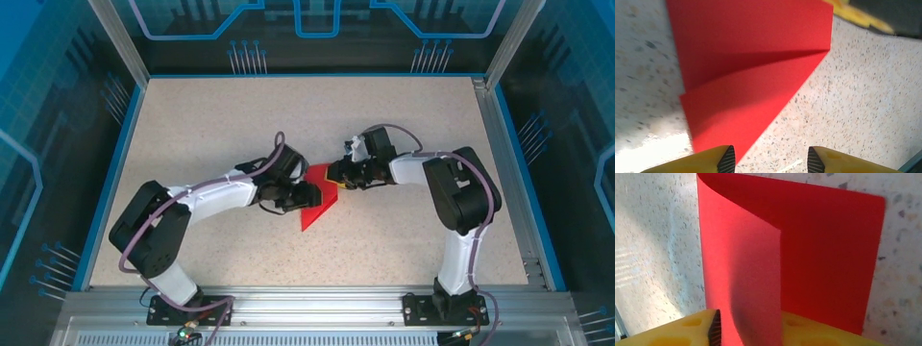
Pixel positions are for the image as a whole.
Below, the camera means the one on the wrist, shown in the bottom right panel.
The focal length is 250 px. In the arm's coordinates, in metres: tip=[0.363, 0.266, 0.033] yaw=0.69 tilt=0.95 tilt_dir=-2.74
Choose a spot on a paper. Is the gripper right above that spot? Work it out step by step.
Paper: at (823, 251)
Going straight down, the gripper lands at: (743, 321)
Gap right in the image: about 0.023 m
Gap up in the image: about 0.031 m
Image right, in the arm's axes = (cos(yaw), sin(yaw)) = (cos(0.69), sin(0.69)) = (0.771, 0.637)
Image up, in the arm's axes = (-sin(yaw), cos(yaw)) = (-0.637, 0.771)
Move = gap right * image right + gap up * image up = 0.023 * (0.771, 0.637) + 0.031 * (-0.637, 0.771) = (-0.002, 0.039) m
Goal = tip + move = (0.363, 0.266) + (-0.002, 0.039) = (0.361, 0.305) m
Distance to move = sqrt((-0.002)^2 + 0.039^2) = 0.039 m
Lined up (within 0.02 m)? 0.039 >= 0.02, so no
